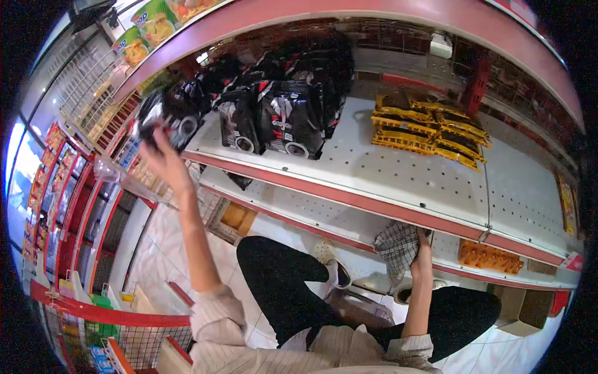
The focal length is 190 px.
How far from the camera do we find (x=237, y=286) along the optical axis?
98.6 cm

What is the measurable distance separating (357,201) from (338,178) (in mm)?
43

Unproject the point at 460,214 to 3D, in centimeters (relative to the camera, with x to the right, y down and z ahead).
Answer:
(22.2, 3.2, 19.3)

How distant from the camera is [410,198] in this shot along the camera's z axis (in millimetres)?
227

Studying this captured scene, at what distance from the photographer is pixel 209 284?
1.036 feet

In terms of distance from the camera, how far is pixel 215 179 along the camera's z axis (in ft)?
2.247

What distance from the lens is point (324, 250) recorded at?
814 millimetres

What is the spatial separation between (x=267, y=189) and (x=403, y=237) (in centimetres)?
43.1

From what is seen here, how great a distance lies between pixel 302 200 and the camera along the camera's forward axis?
57.0cm

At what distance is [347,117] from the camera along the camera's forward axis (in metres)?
0.319

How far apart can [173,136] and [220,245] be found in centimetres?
106.5

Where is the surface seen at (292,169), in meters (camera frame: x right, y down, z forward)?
(-0.011, -0.034, 0.294)

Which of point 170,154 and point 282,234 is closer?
point 170,154

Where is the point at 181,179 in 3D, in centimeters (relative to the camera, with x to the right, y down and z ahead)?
(-18.9, -1.9, 26.6)

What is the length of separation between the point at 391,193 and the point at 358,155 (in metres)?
0.079

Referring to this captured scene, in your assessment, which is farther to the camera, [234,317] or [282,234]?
[282,234]

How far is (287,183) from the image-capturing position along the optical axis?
0.990 feet

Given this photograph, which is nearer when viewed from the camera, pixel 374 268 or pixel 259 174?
pixel 259 174

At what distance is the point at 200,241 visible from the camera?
0.993 feet

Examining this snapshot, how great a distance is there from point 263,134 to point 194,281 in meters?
0.308

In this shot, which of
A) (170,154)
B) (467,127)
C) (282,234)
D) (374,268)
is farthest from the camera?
(282,234)

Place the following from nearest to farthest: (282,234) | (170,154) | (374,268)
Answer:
(170,154), (374,268), (282,234)

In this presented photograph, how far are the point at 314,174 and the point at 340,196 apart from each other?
0.052 meters
